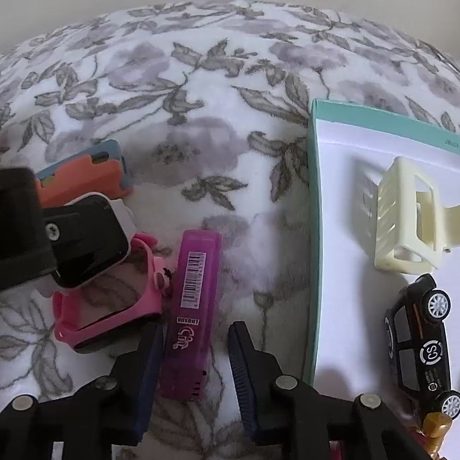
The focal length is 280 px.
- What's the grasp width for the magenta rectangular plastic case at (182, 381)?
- 1.9 centimeters
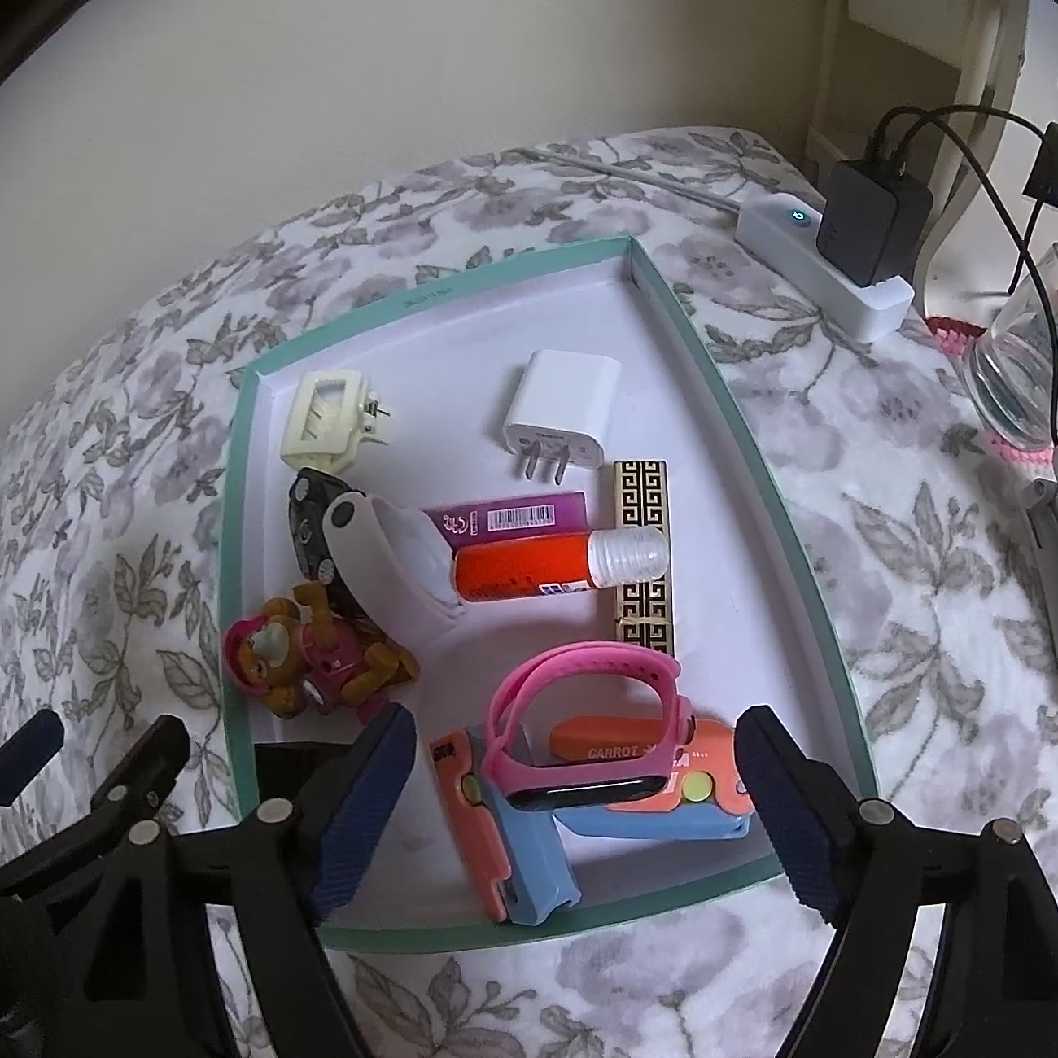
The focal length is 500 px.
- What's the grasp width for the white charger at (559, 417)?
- 4.0 centimeters
